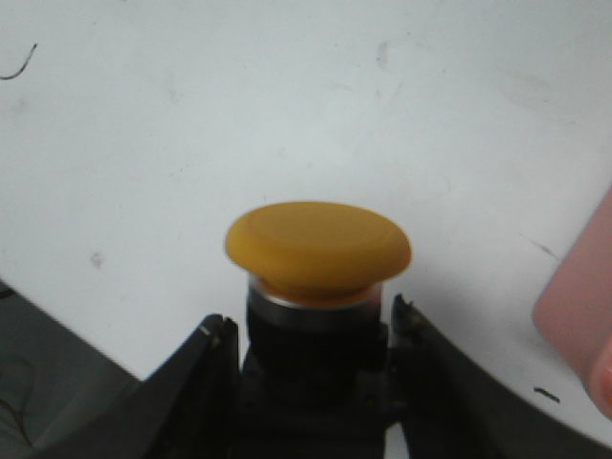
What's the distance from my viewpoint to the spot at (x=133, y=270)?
30.9 centimeters.
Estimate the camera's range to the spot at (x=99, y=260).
31.2 centimeters.
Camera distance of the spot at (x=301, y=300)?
9.7 centimeters.
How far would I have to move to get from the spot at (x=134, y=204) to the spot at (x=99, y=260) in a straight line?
4.4 centimeters.
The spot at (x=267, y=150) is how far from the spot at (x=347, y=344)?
21.2 centimeters.
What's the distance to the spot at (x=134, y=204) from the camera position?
30.8 centimeters.
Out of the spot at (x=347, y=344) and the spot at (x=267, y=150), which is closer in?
The spot at (x=347, y=344).
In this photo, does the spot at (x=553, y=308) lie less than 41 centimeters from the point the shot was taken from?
Yep.
